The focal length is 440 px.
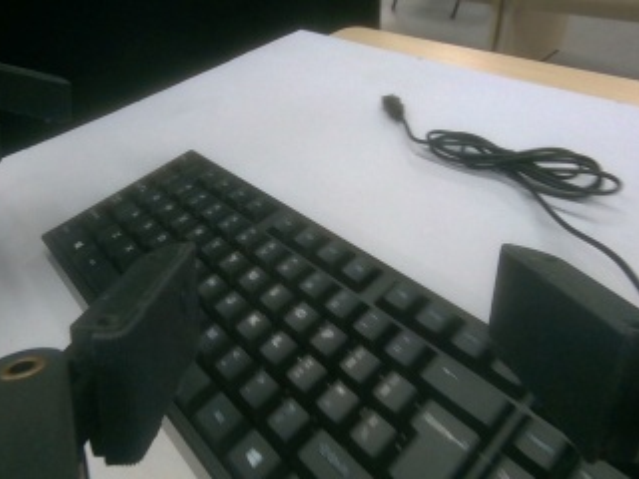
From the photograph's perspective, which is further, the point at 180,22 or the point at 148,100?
the point at 180,22

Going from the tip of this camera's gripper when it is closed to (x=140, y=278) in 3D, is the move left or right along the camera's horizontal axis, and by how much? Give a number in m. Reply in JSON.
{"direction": "left", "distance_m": 0.038}

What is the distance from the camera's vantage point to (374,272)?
227 mm

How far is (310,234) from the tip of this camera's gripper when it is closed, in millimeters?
140

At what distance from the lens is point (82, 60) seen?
46.5cm

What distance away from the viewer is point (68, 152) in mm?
404

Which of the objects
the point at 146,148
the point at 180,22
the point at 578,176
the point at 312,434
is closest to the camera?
the point at 312,434

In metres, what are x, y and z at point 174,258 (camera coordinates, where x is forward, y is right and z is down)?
(0.087, -0.029, 0.004)

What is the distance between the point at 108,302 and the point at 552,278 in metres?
0.080

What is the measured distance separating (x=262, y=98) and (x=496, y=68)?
250 millimetres

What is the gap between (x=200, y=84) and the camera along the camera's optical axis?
48.9 cm

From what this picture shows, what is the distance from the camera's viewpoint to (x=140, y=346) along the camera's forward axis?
68mm

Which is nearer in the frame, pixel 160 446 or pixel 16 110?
pixel 160 446

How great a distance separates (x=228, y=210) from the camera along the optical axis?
27.9cm

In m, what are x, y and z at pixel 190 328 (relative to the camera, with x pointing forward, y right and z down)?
(0.089, -0.027, 0.018)

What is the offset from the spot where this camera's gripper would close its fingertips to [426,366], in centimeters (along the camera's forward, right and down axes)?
(7.2, 4.0, 4.7)

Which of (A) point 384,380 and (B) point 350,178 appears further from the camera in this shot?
(B) point 350,178

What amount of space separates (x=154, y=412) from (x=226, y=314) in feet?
0.479

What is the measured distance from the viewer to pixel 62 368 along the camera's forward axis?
0.197ft

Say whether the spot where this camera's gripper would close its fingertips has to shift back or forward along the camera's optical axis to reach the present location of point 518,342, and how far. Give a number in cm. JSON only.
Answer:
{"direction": "back", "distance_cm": 2.2}

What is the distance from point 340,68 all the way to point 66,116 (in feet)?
1.005

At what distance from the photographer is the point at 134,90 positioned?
51.1cm

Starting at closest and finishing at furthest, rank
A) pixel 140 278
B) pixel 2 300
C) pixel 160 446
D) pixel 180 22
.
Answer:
pixel 140 278 < pixel 160 446 < pixel 2 300 < pixel 180 22

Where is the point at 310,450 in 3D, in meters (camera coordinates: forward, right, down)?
(0.166, -0.004, 0.081)

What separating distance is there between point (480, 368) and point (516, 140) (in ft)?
0.725

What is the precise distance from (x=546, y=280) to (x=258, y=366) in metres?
0.143

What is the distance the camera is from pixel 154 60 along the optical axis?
515mm
